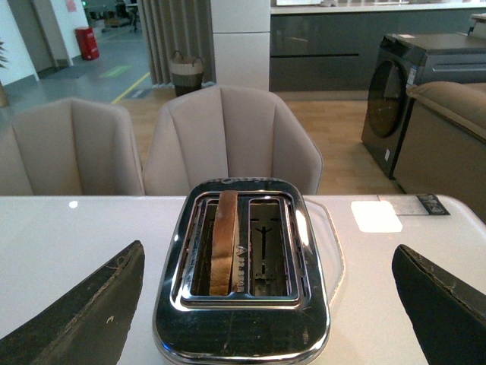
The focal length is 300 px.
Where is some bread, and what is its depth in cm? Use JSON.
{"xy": [225, 231], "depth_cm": 28.7}
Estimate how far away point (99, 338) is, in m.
0.074
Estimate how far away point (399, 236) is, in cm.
59.6
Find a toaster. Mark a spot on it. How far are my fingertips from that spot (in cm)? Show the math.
Where the fingertips would meet: pixel (266, 253), depth ≈ 10.0 cm
Toaster: pixel (270, 319), depth ≈ 24.1 cm
Forward = object depth - fingertip depth = 24.1 - 10.0 = 14.1 cm
Right of the fingertips ≈ 1.4 cm
Down from the fingertips ≈ 8.5 cm
Straight-line distance = sqrt(forward^2 + right^2 + down^2) = sqrt(14.1^2 + 1.4^2 + 8.5^2) = 16.5 cm
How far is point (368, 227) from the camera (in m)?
0.619
